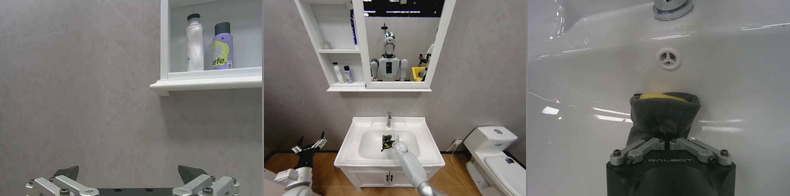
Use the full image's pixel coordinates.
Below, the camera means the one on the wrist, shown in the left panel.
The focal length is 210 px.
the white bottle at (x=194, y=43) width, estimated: 3.6 cm
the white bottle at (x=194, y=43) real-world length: 14.0 cm
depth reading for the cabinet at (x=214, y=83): 45.2 cm
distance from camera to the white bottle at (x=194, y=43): 50.8 cm
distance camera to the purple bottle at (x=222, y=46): 49.2 cm
